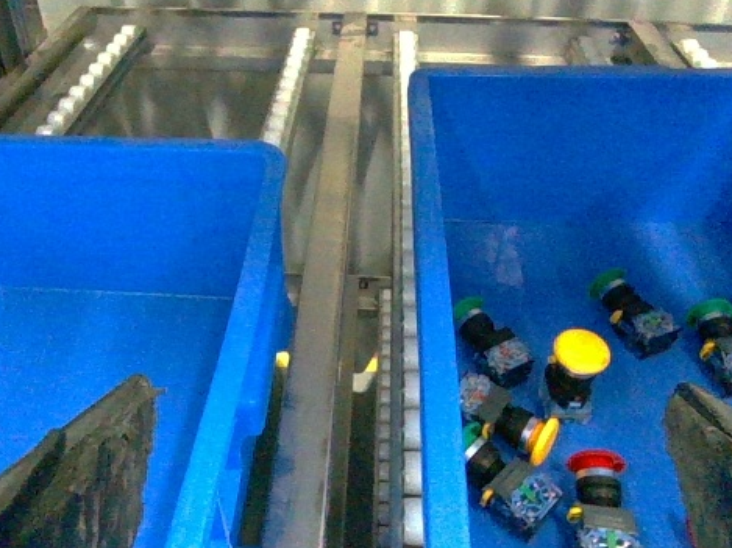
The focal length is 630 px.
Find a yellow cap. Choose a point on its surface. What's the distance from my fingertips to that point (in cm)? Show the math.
Where the fingertips would meet: at (403, 391), depth ≈ 10.2 cm
Yellow cap: at (581, 348), depth ≈ 47.7 cm
Ahead = object depth − fingertip depth = 47.7 − 10.2 = 37.5 cm
Right of the fingertips ≈ 17.0 cm
Down from the fingertips ≈ 4.7 cm
Straight-line distance = √(ahead² + right² + down²) = √(37.5² + 17.0² + 4.7²) = 41.4 cm
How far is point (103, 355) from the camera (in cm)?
52.8
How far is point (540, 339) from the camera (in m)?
0.55
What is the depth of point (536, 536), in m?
0.41
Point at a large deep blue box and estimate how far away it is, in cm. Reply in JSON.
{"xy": [698, 181], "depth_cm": 63.5}
